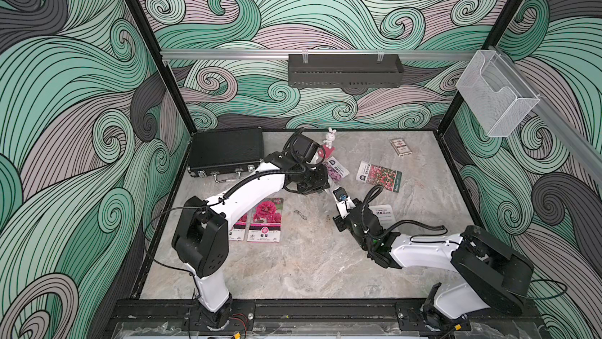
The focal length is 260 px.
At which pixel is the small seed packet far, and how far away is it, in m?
(401, 148), 1.145 m
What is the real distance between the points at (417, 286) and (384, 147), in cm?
56.2
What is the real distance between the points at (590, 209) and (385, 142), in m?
0.676
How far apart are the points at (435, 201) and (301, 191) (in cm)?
55.2
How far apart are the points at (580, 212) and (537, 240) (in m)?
0.163
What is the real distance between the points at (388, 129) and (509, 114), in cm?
54.0
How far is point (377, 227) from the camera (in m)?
0.659
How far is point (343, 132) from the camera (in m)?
1.237
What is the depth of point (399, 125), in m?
1.265
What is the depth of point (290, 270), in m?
0.839
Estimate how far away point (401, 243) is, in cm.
61.7
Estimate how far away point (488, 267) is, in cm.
44.8
